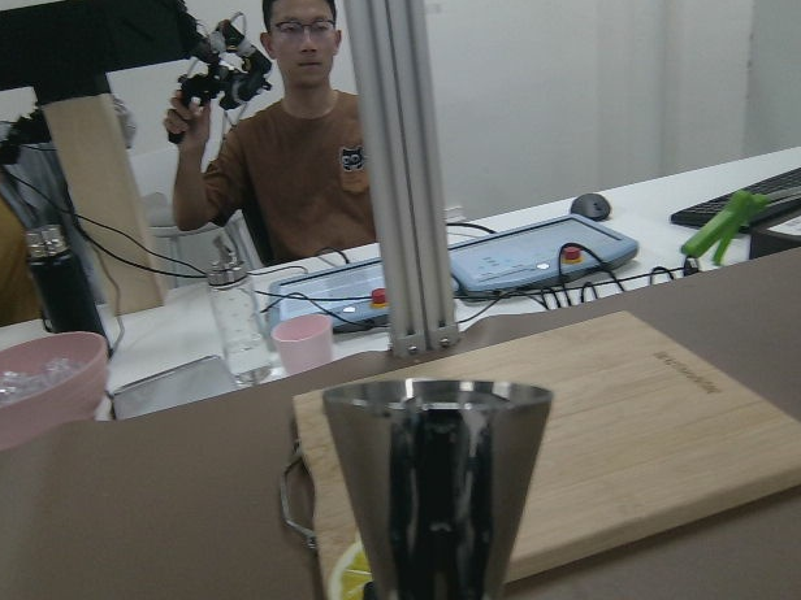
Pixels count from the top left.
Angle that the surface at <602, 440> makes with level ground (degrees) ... 1°
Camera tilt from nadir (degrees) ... 66°
